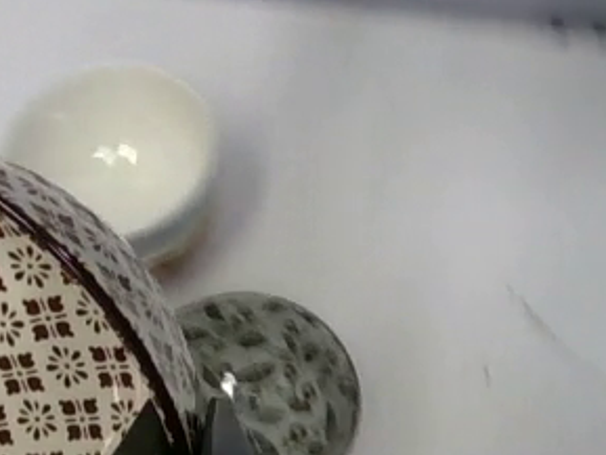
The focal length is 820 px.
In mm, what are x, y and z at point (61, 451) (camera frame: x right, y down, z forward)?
(-52, 49, 171)

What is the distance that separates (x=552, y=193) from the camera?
54.3 cm

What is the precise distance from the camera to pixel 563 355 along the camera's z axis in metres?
0.477

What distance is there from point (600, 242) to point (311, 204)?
179 millimetres

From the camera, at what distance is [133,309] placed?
0.391 feet

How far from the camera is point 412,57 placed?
609 mm

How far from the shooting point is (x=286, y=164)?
552mm

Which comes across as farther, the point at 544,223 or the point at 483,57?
the point at 483,57

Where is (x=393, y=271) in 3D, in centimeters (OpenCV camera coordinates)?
(5.4, 2.8, 50.6)

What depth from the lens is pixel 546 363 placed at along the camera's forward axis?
1.555ft

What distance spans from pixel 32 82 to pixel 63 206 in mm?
500

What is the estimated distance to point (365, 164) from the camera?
553mm

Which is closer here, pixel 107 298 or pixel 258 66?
pixel 107 298

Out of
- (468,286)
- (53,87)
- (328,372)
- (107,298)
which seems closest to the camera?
(107,298)

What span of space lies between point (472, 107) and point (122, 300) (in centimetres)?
49.5

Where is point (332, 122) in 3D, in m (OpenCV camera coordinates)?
(0.019, -0.070, 0.574)

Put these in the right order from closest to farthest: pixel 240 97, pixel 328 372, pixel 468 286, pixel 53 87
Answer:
pixel 328 372
pixel 53 87
pixel 468 286
pixel 240 97

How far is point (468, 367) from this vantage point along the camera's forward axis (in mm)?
471

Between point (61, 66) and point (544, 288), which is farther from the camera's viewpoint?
point (61, 66)

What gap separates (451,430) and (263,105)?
260 mm

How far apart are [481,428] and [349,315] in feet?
0.324

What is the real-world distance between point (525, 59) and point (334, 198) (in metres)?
0.182

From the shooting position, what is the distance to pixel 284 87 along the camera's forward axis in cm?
59.1
